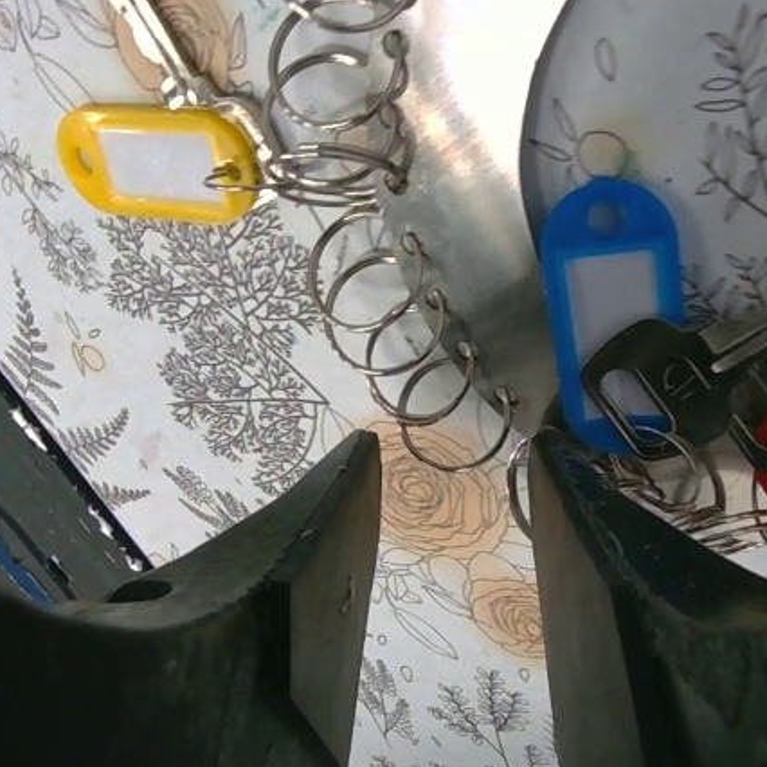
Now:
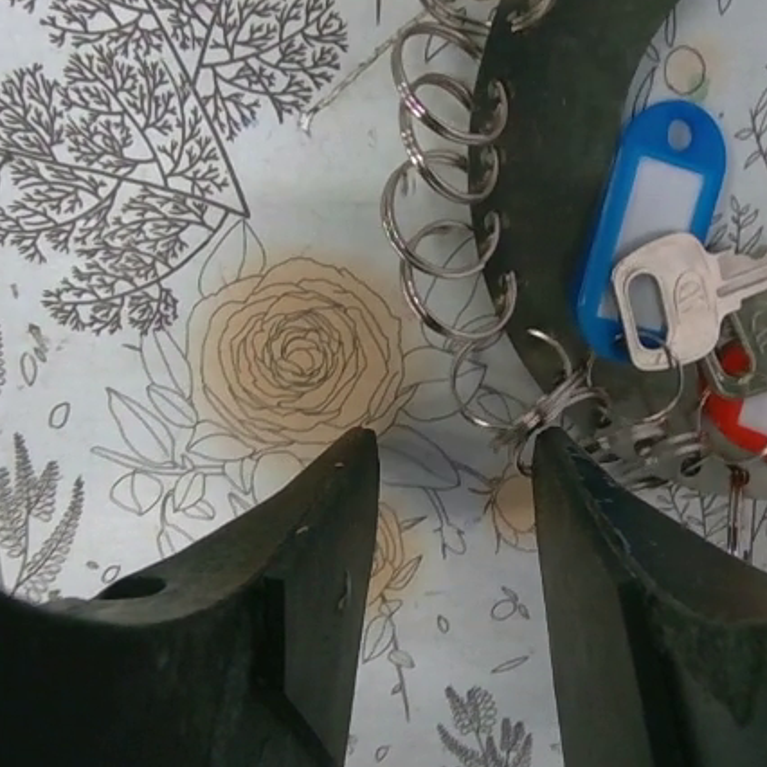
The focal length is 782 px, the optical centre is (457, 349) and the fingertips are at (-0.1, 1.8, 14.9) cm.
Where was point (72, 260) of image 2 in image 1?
[254, 456]
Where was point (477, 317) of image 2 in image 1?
[508, 434]
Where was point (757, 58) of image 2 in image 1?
[680, 104]
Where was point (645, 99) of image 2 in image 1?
[560, 200]
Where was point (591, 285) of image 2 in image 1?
[567, 393]
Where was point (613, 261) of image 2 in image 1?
[581, 366]
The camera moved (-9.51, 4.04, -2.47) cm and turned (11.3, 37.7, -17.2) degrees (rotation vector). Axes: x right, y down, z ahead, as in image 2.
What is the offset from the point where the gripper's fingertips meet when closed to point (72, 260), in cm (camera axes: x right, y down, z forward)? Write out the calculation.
In image 1: (254, 456)
Lens distortion: small
With the camera's turn undone = (254, 456) rotated by (-11.3, -37.7, 17.2) degrees = (-670, 517)
Parallax in x = -670 − 72 = -742 px
Pixels from centre = -670 − 457 = -1127 px
Depth = (focal length × move right − pixels from centre × move ahead) ÷ parallax = (782 × (-9.51) − (-1127) × (-2.47)) ÷ (-742) = (-7436.82 − 2783.69) ÷ (-742) = -10220.51 ÷ (-742) = 13.8 cm
Right of the camera = (x − centre x) × depth ÷ focal length = (72 − 457) × 13.8 ÷ 782 = -6.8 cm
Down from the camera = (y − centre y) × depth ÷ focal length = (260 − 349) × 13.8 ÷ 782 = -1.6 cm
From the fingertips = (right, down, depth) − fingertips = (-6.8, -1.6, 13.8) − (-0.1, 1.8, 14.9) = (-6.7, -3.4, -1.1) cm
Would closing now pinch that exact spot? no
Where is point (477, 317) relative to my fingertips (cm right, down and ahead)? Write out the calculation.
In image 1: (508, 434)
Lens distortion: small
With the camera's turn undone = (508, 434) rotated by (-11.3, -37.7, 17.2) degrees = (-143, 558)
Parallax in x = -143 − 477 = -620 px
Pixels from centre = -143 − 457 = -600 px
Depth = (focal length × move right − pixels from centre × move ahead) ÷ parallax = (782 × (-9.51) − (-600) × (-2.47)) ÷ (-620) = (-7436.82 − 1482) ÷ (-620) = -8918.82 ÷ (-620) = 14.4 cm
Right of the camera = (x − centre x) × depth ÷ focal length = (477 − 457) × 14.4 ÷ 782 = 0.4 cm
Down from the camera = (y − centre y) × depth ÷ focal length = (317 − 349) × 14.4 ÷ 782 = -0.6 cm
From the fingertips = (right, down, depth) − fingertips = (0.4, -0.6, 14.4) − (-0.1, 1.8, 14.9) = (0.5, -2.4, -0.5) cm
Would closing now pinch that exact spot? no
